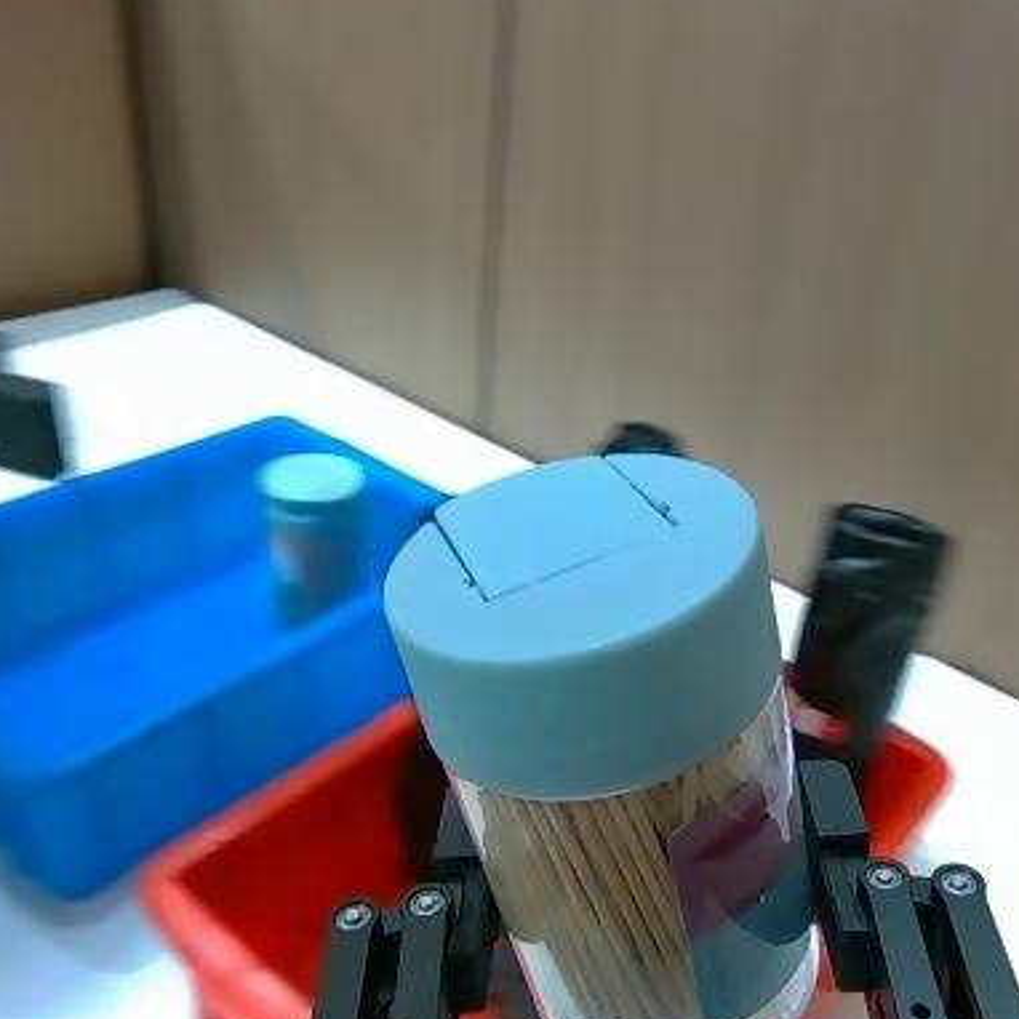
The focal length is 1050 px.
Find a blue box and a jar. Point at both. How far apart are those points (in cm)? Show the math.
Blue box: pixel (86, 668), depth ~ 49.3 cm
Jar: pixel (580, 612), depth ~ 11.2 cm
Gap across the image ~ 26.0 cm
Depth gap = 49.3 - 11.2 = 38.1 cm
Total distance = sqrt(gap across the image**2 + depth gap**2) = sqrt(26.0**2 + 38.1**2) = 46.1 cm
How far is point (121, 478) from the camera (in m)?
0.514
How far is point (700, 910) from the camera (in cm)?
12.7
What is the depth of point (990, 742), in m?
0.532
